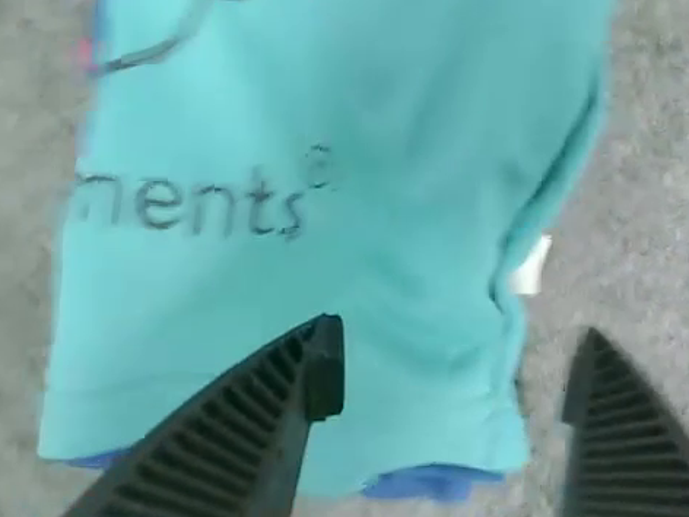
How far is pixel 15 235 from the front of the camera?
246 millimetres

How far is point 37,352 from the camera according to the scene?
0.253 m

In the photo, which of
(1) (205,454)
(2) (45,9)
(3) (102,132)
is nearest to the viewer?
(1) (205,454)

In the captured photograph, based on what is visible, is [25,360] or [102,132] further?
[25,360]

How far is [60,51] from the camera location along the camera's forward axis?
0.787 ft

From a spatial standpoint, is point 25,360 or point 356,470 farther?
point 25,360

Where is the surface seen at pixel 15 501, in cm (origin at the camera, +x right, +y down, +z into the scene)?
(-12.2, 9.0, 25.9)

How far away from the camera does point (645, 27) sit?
10.08 inches

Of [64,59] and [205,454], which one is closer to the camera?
[205,454]

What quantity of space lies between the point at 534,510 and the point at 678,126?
0.171m

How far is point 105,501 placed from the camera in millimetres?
86

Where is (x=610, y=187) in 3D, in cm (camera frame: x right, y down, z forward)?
(11.0, -2.9, 26.3)

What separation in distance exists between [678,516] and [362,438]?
0.131 m

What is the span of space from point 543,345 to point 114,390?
164 mm

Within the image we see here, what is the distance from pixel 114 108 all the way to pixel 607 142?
0.186 metres

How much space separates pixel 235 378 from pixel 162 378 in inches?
3.98

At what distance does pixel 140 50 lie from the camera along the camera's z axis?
197mm

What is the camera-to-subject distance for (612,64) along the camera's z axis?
0.842ft

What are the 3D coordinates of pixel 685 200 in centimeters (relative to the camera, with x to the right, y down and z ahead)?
(14.3, -2.4, 26.6)

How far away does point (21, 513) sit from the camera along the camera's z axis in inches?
10.24

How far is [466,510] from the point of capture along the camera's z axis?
0.275m

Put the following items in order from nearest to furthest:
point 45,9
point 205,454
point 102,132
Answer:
point 205,454 → point 102,132 → point 45,9

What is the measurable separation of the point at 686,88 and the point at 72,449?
0.854ft
